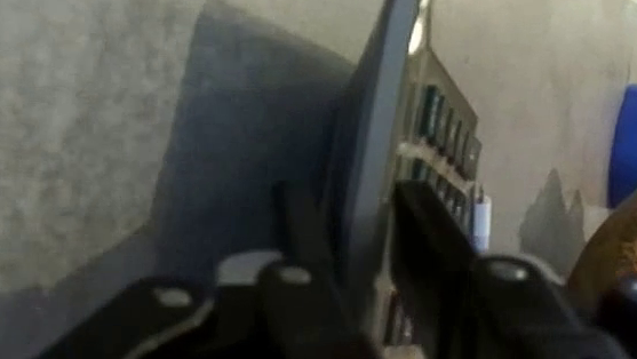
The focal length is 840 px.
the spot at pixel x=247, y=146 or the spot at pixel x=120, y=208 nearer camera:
the spot at pixel x=120, y=208
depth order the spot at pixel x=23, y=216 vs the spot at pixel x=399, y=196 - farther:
the spot at pixel x=399, y=196
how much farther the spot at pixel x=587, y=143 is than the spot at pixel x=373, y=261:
37 centimetres
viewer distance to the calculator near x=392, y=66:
17 centimetres
